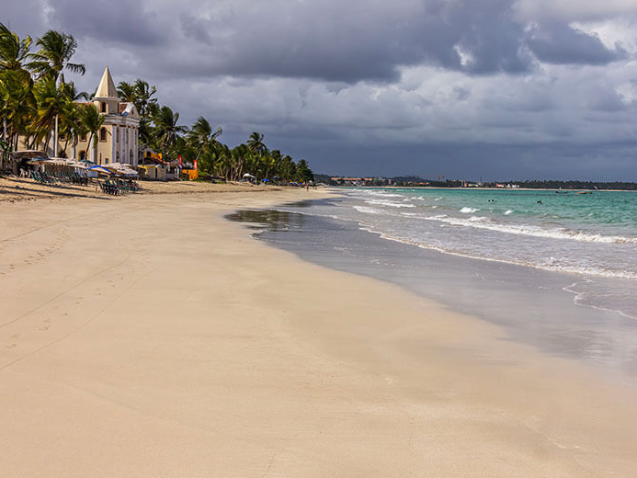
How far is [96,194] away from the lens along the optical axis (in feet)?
122

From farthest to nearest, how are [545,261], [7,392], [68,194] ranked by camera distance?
[68,194]
[545,261]
[7,392]

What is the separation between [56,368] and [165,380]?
3.27ft

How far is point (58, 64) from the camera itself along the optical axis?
53.8m

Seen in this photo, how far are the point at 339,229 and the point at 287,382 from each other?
18.9 m

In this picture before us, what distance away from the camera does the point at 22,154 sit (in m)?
42.5

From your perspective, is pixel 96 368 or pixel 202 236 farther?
pixel 202 236

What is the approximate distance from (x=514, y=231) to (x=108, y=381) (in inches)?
946

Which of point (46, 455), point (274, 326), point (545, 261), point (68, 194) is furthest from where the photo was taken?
point (68, 194)

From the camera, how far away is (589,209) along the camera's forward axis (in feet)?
193

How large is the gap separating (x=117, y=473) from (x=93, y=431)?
567 millimetres

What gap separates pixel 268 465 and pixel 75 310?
4443 millimetres

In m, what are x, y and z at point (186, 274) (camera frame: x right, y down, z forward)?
(-2.41, 0.65, 9.79)

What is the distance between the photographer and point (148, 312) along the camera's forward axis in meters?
6.88

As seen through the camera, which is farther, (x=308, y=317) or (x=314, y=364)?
(x=308, y=317)

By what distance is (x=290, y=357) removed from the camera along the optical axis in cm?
537

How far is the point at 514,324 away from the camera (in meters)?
7.30

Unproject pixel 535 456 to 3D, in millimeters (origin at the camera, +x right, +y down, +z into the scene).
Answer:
(1420, 1423, 3521)

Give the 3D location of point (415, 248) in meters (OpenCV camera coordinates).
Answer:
(3.01, 0.30, 16.63)

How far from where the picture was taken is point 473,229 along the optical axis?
2610 cm

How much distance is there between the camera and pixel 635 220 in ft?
131

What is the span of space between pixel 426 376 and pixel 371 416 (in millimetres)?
1138
